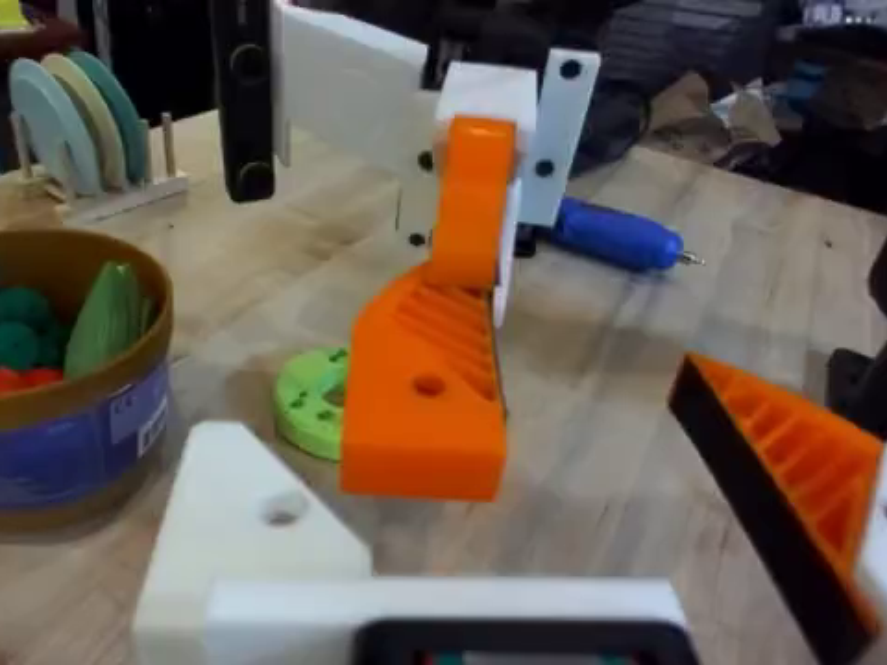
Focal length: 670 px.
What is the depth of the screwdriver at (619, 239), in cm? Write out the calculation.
Physical span ≈ 4.8 cm
Opposite edges: (611, 265), (629, 212)
Span in the image = √((629 − 611)² + (265 − 212)²) = 56 px
Depth = focal length × physical span / span in the image = 670 × 4.8 / 56 = 57.4 cm
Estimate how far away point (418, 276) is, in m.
0.207
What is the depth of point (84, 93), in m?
0.527
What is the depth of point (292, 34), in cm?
32.1
